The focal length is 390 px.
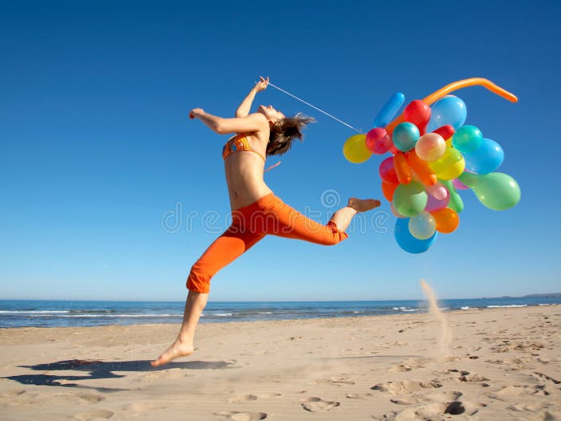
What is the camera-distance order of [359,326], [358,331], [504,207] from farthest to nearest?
[359,326] > [358,331] > [504,207]

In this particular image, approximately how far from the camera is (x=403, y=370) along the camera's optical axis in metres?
3.42

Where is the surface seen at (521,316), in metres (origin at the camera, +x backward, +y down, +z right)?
(-9.54, 2.56, 5.85)

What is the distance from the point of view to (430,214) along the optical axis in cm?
402

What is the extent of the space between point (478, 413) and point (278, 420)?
1119 mm

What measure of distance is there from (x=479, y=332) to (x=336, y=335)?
221 centimetres

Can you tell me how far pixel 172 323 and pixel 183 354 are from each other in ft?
35.8

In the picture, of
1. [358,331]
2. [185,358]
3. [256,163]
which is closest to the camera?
[256,163]

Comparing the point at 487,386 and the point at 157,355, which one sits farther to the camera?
the point at 157,355

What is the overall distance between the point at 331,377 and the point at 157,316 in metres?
16.0

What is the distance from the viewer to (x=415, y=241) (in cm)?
423

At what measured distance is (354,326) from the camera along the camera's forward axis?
9.21 meters

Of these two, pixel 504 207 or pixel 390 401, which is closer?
pixel 390 401

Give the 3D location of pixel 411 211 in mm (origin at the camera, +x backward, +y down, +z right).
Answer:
(-3860, 11, 1288)

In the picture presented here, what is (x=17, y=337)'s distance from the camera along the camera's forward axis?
7.77 meters

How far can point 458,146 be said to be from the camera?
3789 mm

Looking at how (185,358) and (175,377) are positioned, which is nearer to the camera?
(175,377)

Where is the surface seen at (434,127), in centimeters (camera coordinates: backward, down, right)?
(-395, -83, 155)

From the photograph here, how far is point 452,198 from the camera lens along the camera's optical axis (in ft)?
13.5

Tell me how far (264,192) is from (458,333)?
455 centimetres

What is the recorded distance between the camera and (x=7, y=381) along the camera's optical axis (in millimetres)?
3407

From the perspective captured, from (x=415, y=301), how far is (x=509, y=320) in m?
67.3

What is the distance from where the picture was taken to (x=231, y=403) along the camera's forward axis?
261 cm
